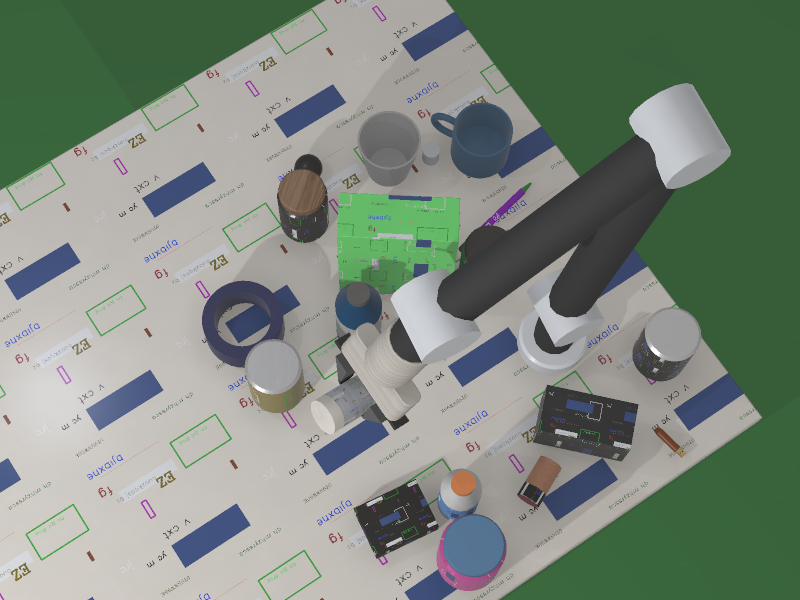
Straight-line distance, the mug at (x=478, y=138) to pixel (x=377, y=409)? 0.54m.
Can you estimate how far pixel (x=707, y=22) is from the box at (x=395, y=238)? 1.55m.
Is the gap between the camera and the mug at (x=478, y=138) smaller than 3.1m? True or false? True.
